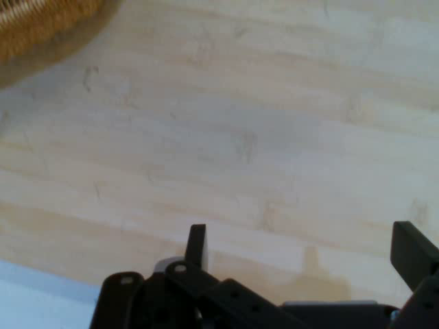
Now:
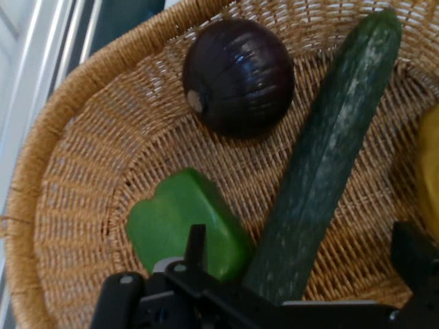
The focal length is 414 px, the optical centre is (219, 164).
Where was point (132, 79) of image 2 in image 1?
out of view
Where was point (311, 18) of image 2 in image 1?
out of view
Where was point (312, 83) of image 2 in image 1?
out of view
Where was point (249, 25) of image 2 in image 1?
out of view
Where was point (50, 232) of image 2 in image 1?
out of view
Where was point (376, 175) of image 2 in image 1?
out of view
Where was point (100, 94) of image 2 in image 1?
out of view
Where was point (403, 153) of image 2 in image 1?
out of view
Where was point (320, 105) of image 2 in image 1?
out of view
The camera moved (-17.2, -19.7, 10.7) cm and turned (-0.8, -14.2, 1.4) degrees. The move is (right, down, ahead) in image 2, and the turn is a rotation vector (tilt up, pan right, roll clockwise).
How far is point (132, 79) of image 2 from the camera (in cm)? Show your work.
Same point in image 1: out of view, so can't triangulate
Depth by eye ≈ 31.6 cm
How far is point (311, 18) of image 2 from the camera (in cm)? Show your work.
Same point in image 1: out of view, so can't triangulate
Depth by eye ≈ 30.6 cm
